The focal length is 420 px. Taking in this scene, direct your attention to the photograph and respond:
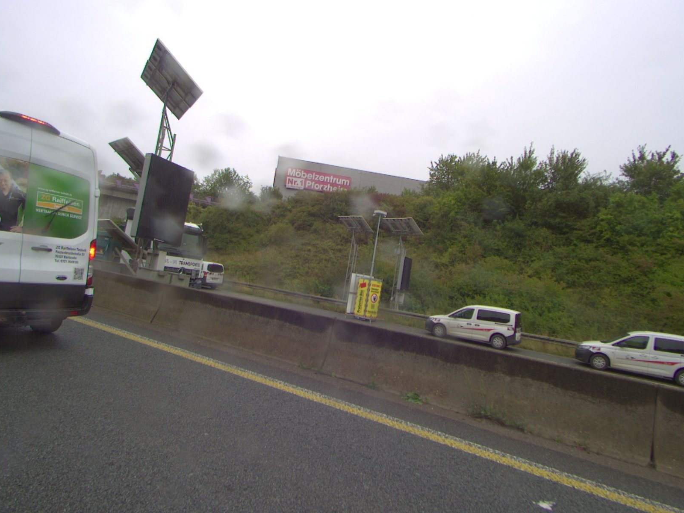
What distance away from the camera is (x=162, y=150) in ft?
36.5

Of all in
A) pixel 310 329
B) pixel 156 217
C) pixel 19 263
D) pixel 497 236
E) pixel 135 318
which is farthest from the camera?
pixel 497 236

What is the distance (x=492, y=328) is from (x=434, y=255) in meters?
14.9

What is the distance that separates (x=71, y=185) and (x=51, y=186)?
234mm

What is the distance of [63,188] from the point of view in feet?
17.3

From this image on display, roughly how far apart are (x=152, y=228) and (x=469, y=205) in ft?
104

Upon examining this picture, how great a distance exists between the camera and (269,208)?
49249 mm

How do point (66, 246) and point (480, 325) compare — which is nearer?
point (66, 246)

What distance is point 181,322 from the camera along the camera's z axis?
790 cm

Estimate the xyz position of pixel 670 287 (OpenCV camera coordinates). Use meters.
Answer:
(17.20, 1.59, 22.48)

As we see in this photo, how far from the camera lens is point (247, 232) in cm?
4340

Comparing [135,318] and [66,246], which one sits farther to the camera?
[135,318]

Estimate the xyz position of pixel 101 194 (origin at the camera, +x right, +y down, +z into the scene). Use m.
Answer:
(-3.31, -0.82, 5.75)

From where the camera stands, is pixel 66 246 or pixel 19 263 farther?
pixel 66 246

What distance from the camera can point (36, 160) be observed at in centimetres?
500

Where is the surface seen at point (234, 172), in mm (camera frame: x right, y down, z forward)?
(-17770, -13349, 69367)

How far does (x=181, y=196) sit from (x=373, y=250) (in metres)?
23.5

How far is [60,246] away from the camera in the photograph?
5252mm

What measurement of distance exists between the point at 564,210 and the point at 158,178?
3093 centimetres

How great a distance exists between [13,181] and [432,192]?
47.8m

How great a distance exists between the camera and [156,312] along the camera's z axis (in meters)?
8.33

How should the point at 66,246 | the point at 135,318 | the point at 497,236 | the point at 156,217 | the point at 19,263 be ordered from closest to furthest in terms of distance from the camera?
the point at 19,263 → the point at 66,246 → the point at 135,318 → the point at 156,217 → the point at 497,236

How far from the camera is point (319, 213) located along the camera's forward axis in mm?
44706
